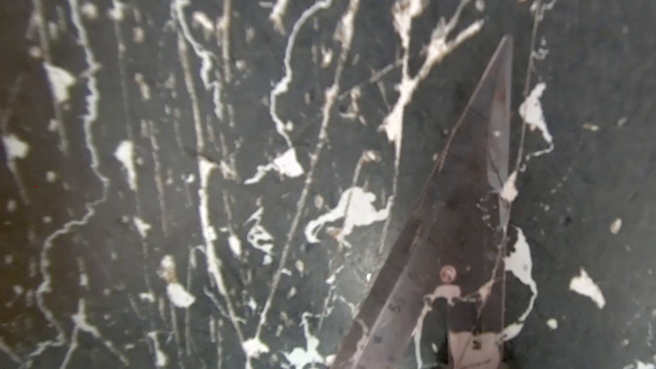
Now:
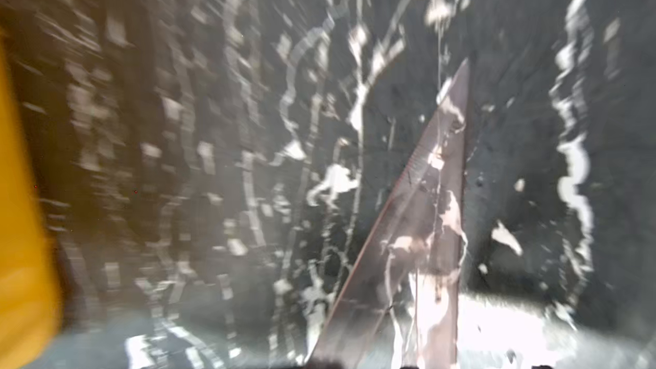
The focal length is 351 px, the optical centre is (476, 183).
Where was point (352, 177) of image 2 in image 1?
[379, 205]
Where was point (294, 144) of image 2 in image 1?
[287, 154]
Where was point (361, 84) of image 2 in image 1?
[407, 78]
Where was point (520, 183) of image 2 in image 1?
[616, 223]
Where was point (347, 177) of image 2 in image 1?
[372, 205]
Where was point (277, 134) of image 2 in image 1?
[260, 139]
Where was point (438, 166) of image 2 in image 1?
[508, 195]
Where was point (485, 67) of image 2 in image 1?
[596, 71]
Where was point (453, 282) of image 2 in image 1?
[508, 340]
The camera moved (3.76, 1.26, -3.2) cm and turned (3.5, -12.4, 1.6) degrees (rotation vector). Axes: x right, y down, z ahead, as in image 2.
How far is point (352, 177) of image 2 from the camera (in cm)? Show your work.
Same point in image 1: (379, 205)
Lens distortion: small
Without the rotation = (379, 205) rotated by (-3.5, 12.4, -1.6) degrees = (458, 227)
Disparity in x = 458 - 352 = 106 px
Pixels from centre = 458 - 476 = -18 px
Depth = (focal length * move right - pixels from centre * move ahead) / disparity = (351 * 3.76 - (-18) * (-3.2)) / 106 = (1319.76 - 57.6) / 106 = 1262.16 / 106 = 11.9 cm
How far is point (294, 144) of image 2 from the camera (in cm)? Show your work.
Same point in image 1: (287, 154)
Lens distortion: small
Without the rotation = (287, 154) rotated by (-3.5, 12.4, -1.6) degrees = (376, 181)
Disparity in x = 376 - 294 = 82 px
Pixels from centre = 376 - 476 = -100 px
Depth = (focal length * move right - pixels from centre * move ahead) / disparity = (351 * 3.76 - (-100) * (-3.2)) / 82 = (1319.76 - 320) / 82 = 999.76 / 82 = 12.2 cm
